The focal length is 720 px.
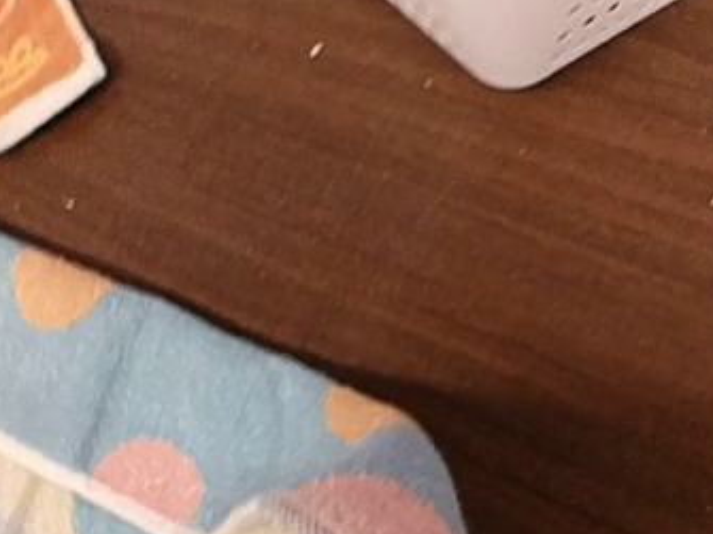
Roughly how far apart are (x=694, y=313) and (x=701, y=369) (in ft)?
0.06

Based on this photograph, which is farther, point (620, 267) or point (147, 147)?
point (147, 147)

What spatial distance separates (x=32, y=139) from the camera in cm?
29.6

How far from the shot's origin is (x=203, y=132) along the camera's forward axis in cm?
27.2

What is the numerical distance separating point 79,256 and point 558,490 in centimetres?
18.9

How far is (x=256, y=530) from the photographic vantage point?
20.0 centimetres

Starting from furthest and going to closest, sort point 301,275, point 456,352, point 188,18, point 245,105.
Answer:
point 188,18 > point 245,105 > point 301,275 > point 456,352

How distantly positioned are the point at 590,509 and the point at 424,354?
0.221ft

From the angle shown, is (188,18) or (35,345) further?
(188,18)

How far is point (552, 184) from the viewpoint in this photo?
0.23 metres

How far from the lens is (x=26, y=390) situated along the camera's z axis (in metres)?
0.23

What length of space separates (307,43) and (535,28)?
10.8 centimetres

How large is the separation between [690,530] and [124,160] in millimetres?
239

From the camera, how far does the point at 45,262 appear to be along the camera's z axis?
0.843ft

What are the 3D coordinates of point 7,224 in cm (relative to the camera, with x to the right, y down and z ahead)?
(-14.5, -2.0, 27.8)

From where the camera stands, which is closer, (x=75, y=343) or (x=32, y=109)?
(x=75, y=343)

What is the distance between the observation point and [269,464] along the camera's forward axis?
207 millimetres

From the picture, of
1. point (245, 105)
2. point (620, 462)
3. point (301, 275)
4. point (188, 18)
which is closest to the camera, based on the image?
point (620, 462)

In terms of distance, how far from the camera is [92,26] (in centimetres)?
31.9

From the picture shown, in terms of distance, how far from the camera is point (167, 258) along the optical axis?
251 millimetres

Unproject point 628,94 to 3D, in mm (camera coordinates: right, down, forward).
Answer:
(95, -63, 240)

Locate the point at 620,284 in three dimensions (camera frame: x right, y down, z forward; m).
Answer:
(0.081, 0.004, 0.211)
